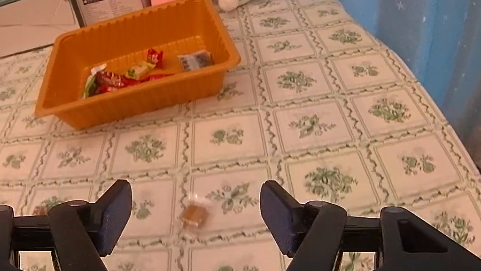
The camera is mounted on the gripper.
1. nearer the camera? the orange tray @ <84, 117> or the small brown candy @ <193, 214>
The small brown candy
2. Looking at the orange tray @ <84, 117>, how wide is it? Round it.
Approximately 28 cm
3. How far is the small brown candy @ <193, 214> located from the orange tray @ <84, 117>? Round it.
Approximately 21 cm
